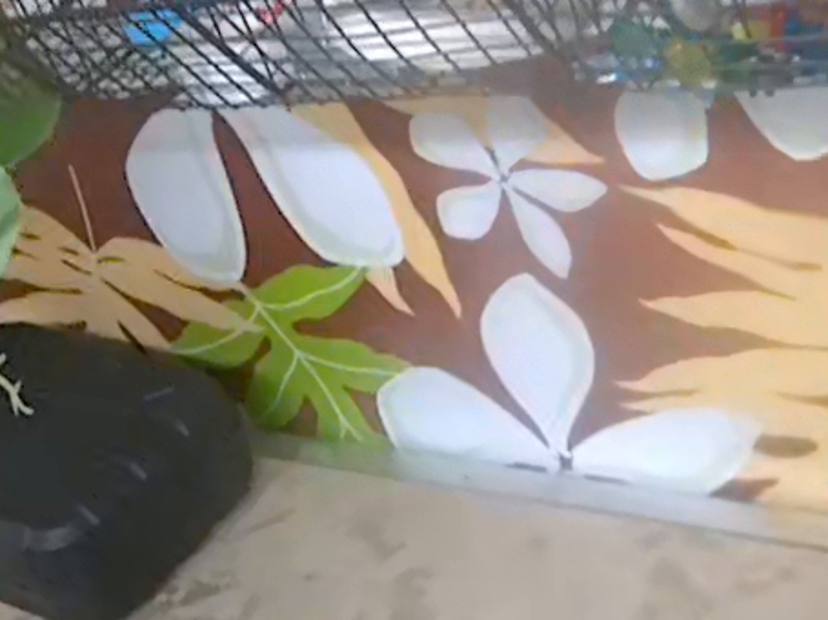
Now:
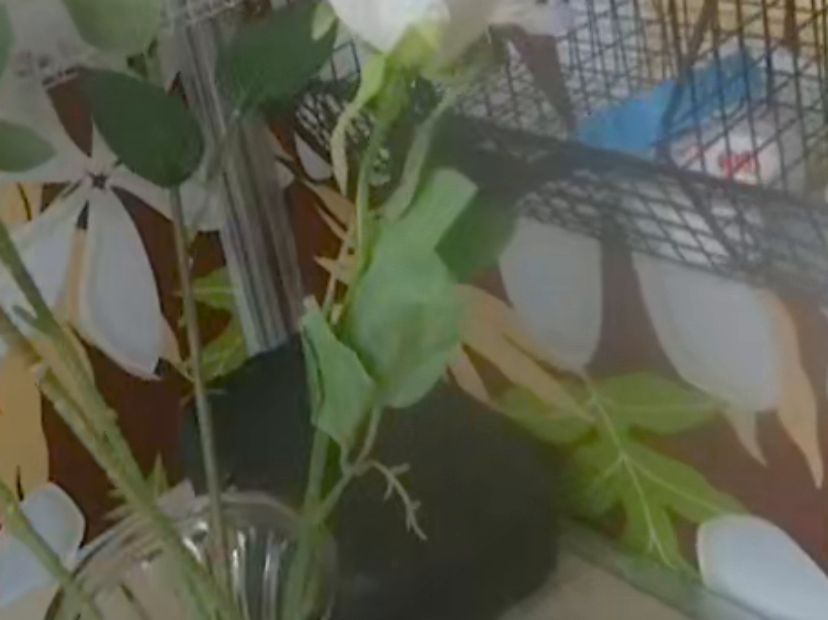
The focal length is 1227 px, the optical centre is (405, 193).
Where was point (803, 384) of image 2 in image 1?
[420, 227]
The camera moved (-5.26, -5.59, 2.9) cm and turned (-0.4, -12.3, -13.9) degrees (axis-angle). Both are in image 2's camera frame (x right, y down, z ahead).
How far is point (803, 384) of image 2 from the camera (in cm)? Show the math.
Match in image 1: (420, 227)
Lens distortion: small, but non-square pixels can throw off triangulation
Estimated depth ≈ 58.2 cm
